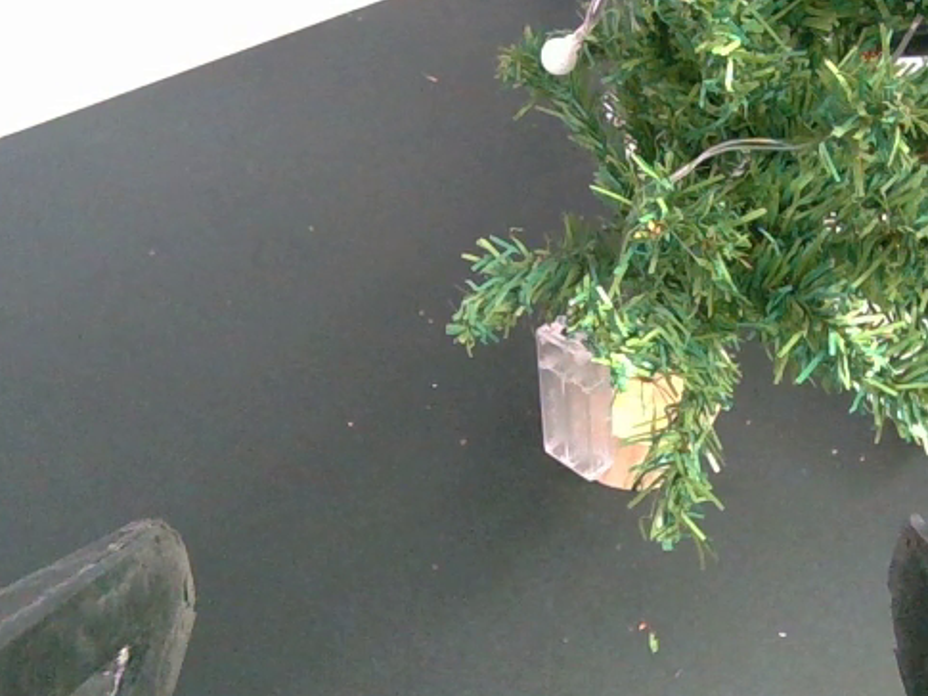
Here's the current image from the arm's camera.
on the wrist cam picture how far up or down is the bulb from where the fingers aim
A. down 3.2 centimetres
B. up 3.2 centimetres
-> B.
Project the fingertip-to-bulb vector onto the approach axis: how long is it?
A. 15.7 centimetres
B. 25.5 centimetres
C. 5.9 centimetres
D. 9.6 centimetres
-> B.
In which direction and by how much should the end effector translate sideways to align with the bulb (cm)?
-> Right 0.5 centimetres
